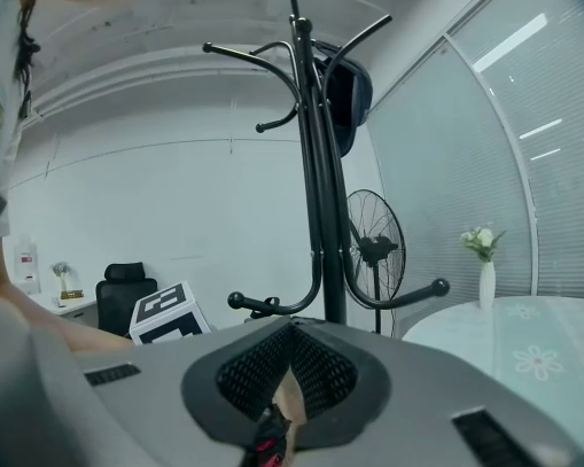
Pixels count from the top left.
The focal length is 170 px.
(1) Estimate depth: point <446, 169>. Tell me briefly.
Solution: By my estimate, point <446, 169> is 920 mm from the camera.
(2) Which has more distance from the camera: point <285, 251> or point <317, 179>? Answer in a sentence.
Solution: Between point <285, 251> and point <317, 179>, the one that lies farther from the camera is point <285, 251>.
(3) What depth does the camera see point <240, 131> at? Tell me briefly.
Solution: Point <240, 131> lies at roughly 1550 mm from the camera.
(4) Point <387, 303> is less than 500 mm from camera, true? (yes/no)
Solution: Yes.
